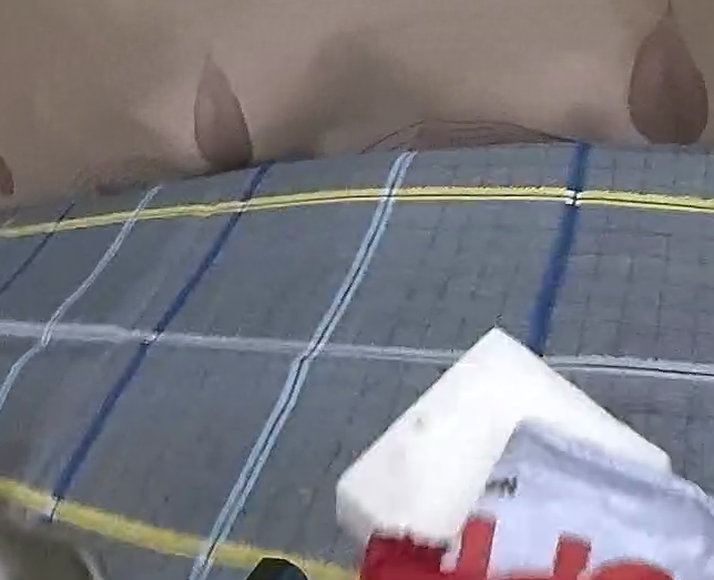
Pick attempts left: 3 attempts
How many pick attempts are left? There are 3 attempts left.
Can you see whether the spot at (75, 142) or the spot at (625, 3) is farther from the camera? spot at (75, 142)
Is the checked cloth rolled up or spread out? Spread out
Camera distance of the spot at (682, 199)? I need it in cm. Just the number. 31.9
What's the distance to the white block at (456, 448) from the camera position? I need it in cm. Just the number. 17.5
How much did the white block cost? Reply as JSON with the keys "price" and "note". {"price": null, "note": "The photo does not show what it cost."}
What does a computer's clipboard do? It temporarily holds something you have copied or cut so you can paste it elsewhere.
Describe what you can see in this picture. A grey checked cloth with yellow, white and blue lines fills most of the view, and behind it is a beige surface with brown teardrop shapes. Near the bottom right are a plain white block and a pale item with red and dark markings.
